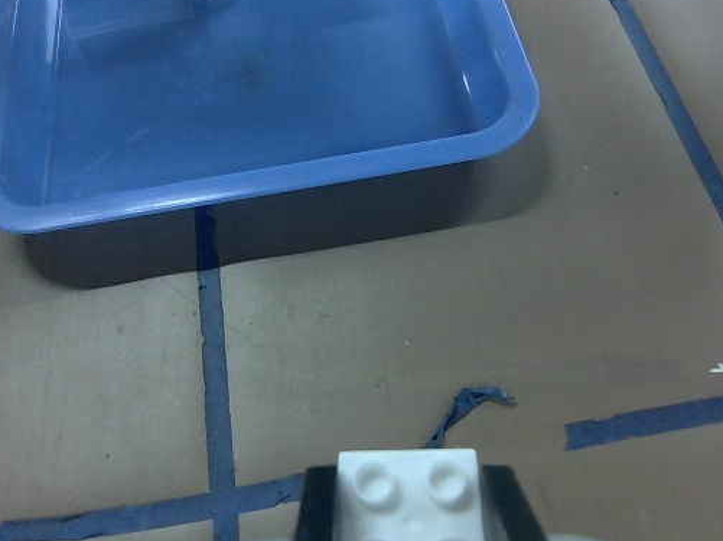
The spot at x=573, y=130 lies at roughly 0.335 m from the camera.
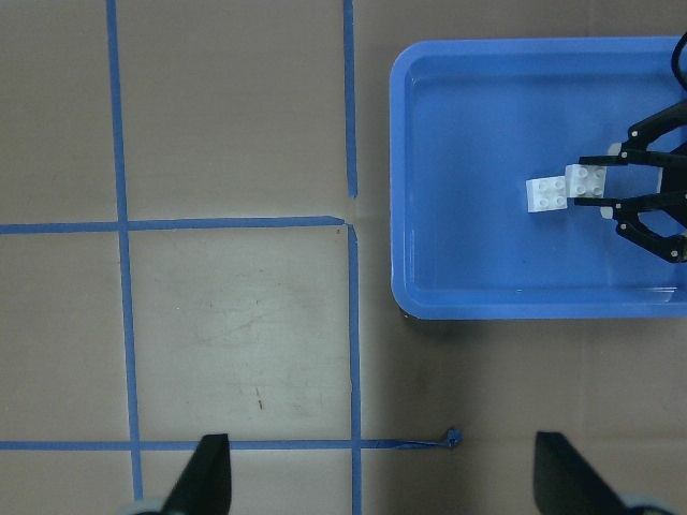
The spot at x=448, y=268 lies at roughly 0.519 m from the camera.
